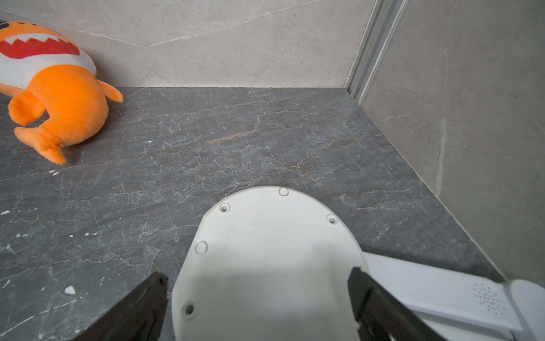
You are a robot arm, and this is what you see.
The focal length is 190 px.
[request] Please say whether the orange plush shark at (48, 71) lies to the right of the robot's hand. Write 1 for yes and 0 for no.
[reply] 0
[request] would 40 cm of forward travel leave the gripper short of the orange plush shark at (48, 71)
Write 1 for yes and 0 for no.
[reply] 0
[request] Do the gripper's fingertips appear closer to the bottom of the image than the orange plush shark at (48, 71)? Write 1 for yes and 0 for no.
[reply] 1
